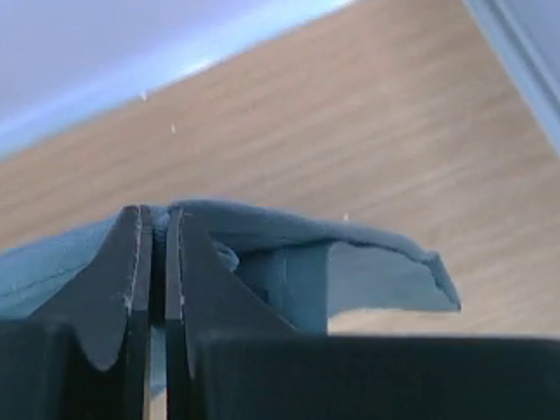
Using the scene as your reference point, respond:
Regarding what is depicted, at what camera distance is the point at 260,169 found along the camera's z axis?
26.39 inches

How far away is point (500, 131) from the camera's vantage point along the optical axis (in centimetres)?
63.4

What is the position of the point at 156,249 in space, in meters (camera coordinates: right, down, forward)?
(-0.021, 0.007, 0.114)

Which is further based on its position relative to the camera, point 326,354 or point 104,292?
point 104,292

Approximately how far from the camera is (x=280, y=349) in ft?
0.11

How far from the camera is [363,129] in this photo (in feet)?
2.17

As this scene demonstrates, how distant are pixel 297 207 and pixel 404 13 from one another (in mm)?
227

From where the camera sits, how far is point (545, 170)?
2.018 feet

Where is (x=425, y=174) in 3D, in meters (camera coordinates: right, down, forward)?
(0.128, -0.033, 0.636)

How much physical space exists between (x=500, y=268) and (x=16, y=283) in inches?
20.00

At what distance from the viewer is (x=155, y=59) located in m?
0.72

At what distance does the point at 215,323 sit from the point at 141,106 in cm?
66.8

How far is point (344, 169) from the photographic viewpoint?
65.3cm

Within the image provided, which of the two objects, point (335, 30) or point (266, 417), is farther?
point (335, 30)

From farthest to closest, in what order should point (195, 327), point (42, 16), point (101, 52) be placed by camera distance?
point (101, 52), point (42, 16), point (195, 327)

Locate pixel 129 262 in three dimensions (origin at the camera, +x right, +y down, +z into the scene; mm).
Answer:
(-23, 8, 102)

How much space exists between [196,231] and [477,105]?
0.57 metres

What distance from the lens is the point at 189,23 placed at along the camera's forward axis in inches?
27.38

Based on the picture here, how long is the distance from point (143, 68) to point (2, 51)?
0.15 metres

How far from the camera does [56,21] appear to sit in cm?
62.3

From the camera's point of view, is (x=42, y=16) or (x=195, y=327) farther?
(x=42, y=16)

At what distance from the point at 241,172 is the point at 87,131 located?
7.43 inches

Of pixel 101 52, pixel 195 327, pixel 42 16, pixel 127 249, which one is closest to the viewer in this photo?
pixel 195 327
